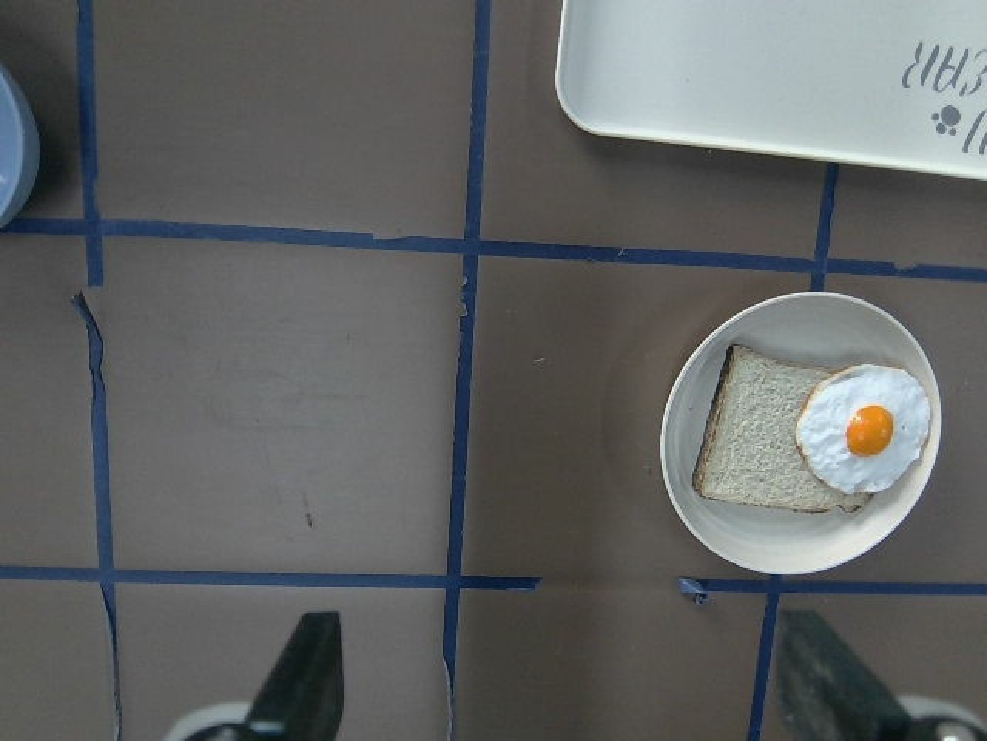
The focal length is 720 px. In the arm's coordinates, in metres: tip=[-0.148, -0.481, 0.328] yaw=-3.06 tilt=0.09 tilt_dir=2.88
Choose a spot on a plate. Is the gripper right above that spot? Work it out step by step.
Plate: pixel (830, 331)
Going straight down, the gripper lands at: (479, 388)
Offset right in the image ≈ 0.242 m
Offset up in the image ≈ 0.035 m
Image right, in the arm's axes = (cos(yaw), sin(yaw)) = (cos(-3.06), sin(-3.06)) = (-0.997, -0.082)
Image up, in the arm's axes = (-sin(yaw), cos(yaw)) = (0.082, -0.997)
Move = offset right × image right + offset up × image up = 0.242 × (-0.997, -0.082) + 0.035 × (0.082, -0.997) = (-0.238, -0.055) m
Goal = tip + move = (-0.148, -0.481) + (-0.238, -0.055) = (-0.386, -0.536) m
Distance to move = √((-0.238)² + (-0.055)²) = 0.244 m
Lined up (within 0.02 m)? 0.244 ≥ 0.02, so no
